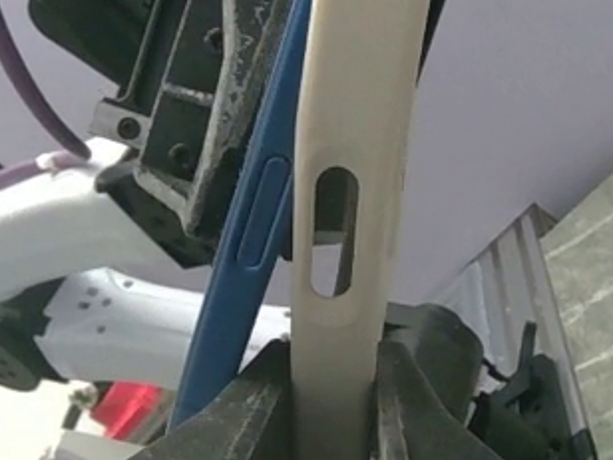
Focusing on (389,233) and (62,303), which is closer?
(389,233)

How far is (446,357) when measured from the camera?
0.457 metres

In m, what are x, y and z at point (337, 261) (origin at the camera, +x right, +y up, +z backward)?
(0.004, -0.004, -0.119)

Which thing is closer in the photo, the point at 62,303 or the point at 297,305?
the point at 297,305

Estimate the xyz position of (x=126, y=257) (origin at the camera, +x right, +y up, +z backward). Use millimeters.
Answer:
(-85, -14, -420)

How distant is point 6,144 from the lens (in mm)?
768

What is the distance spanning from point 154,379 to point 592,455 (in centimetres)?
26.4

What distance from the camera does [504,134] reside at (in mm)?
715

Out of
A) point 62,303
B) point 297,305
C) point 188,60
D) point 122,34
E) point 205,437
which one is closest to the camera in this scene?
point 205,437

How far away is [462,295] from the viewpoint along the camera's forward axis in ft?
2.493

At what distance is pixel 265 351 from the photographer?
5.24 inches

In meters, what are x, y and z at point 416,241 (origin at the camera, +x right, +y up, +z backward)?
(0.101, -0.011, -0.778)

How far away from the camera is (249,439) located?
0.098 metres

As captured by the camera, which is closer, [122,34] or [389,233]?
[389,233]

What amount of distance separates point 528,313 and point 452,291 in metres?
0.134

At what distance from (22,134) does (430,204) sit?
0.358 meters

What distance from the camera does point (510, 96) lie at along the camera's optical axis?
69.9 cm

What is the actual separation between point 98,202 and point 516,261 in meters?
0.423

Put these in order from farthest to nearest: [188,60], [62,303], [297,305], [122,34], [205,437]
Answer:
[62,303]
[122,34]
[188,60]
[297,305]
[205,437]

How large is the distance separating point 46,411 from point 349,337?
3211mm

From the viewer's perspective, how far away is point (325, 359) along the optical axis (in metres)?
0.123

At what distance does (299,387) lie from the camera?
0.409ft

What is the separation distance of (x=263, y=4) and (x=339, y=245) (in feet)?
0.285
